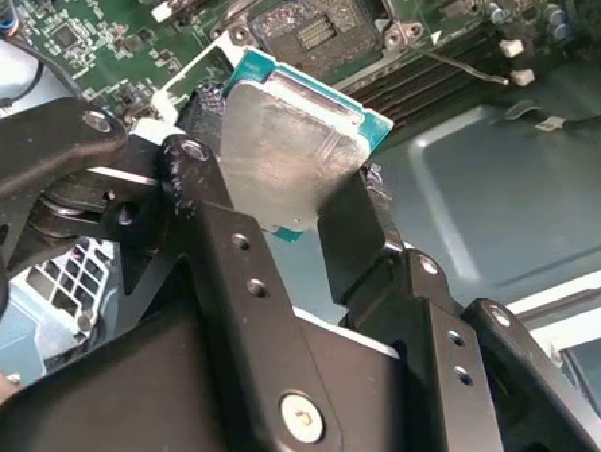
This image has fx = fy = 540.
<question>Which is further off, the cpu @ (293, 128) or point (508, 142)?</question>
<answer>My answer is point (508, 142).</answer>
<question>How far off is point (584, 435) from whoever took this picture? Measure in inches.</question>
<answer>Estimated at 3.7 in.</answer>
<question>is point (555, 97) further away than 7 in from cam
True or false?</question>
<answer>True</answer>
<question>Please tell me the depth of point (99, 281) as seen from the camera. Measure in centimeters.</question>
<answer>Somewhere near 36.0 cm.</answer>
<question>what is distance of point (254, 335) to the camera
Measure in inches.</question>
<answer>Around 2.8 in.</answer>
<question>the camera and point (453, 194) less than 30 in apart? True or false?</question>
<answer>True</answer>
